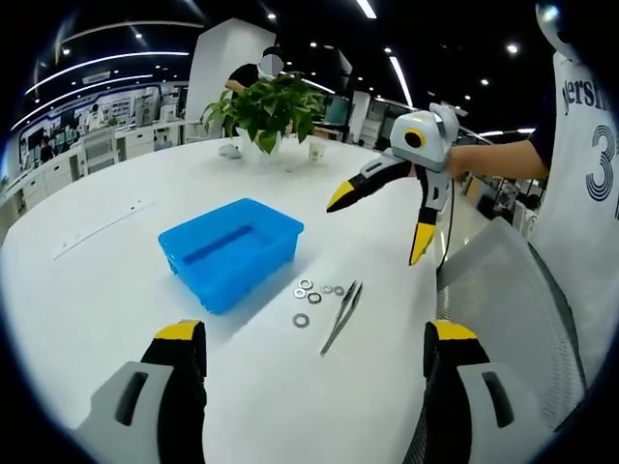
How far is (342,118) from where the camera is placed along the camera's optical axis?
1646 millimetres

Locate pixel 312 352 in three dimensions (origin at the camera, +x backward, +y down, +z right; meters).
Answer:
(-0.184, 0.121, -0.001)

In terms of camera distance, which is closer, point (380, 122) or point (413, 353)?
point (413, 353)

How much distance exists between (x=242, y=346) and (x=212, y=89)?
3.711 meters

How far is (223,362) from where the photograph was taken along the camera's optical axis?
0.501 ft

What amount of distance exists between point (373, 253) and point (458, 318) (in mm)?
189

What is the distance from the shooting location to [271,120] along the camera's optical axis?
0.547 metres

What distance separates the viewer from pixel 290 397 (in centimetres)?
13.8

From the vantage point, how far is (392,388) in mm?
154

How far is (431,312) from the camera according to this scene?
0.249 metres

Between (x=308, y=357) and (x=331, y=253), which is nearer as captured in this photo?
(x=308, y=357)

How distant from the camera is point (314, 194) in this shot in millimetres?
531

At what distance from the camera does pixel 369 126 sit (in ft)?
18.628

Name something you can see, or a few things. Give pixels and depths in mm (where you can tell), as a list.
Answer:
- blue container (230, 249): 289 mm
- metal tweezers (340, 313): 234 mm
- potted plant (266, 108): 477 mm
- white power strip (100, 225)

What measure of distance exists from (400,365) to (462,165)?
0.278 m

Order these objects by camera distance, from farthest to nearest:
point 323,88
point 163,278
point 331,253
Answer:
point 323,88 → point 331,253 → point 163,278

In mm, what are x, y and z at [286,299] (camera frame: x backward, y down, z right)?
(-239, 80, -33)

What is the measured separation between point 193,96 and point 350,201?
391.3cm
